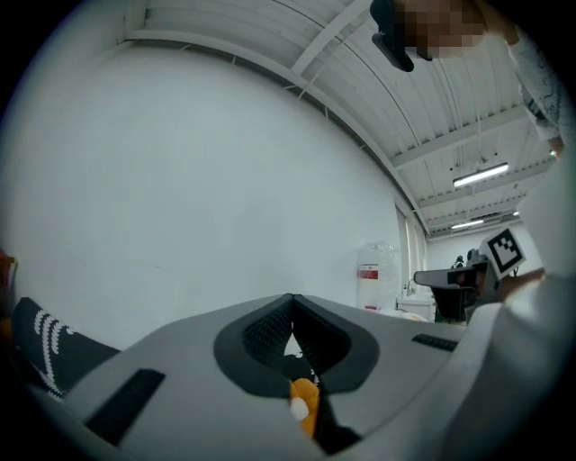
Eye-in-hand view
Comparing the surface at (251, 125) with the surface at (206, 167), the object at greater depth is the surface at (251, 125).
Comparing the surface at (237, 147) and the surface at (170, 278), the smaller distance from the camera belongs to the surface at (170, 278).
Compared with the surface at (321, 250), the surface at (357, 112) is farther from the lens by 0.442 metres.
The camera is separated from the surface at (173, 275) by 0.382 metres.
